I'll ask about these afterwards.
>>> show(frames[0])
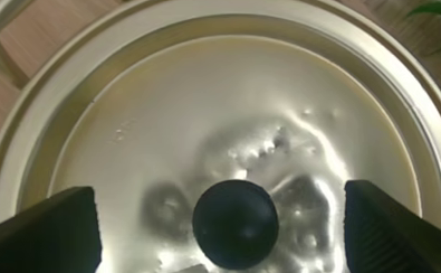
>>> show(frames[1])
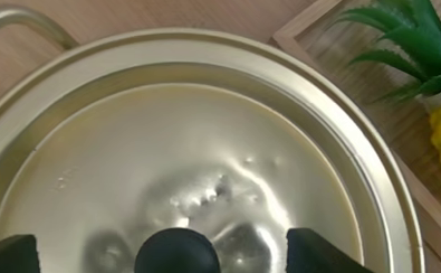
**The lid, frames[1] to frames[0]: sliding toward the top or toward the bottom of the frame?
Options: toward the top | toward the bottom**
toward the top

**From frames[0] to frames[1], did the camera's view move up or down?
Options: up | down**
up

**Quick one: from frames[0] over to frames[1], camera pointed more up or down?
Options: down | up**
up

